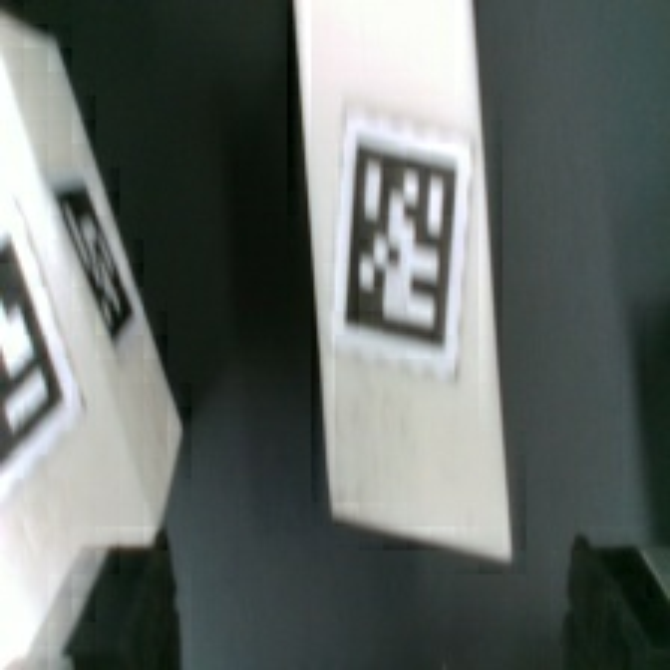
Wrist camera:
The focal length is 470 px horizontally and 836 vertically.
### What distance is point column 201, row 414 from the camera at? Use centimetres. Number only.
12.2

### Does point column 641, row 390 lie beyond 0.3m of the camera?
no

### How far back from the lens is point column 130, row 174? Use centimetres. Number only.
12.1

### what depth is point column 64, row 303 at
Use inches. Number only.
3.6

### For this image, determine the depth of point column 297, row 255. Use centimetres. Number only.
12.3

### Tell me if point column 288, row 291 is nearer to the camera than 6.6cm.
no

